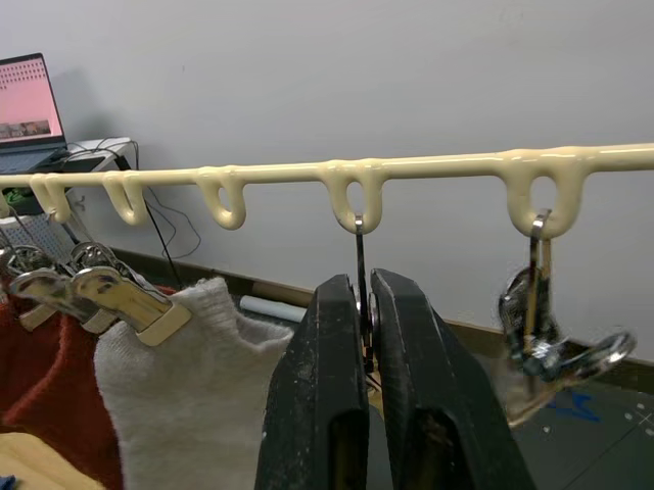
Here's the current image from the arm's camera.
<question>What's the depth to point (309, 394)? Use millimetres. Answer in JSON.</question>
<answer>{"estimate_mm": 62}</answer>
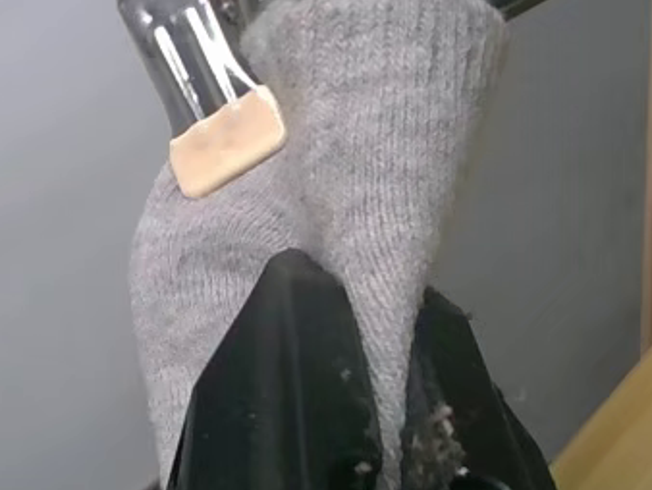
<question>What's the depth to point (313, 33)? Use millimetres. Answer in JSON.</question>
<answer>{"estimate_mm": 93}</answer>
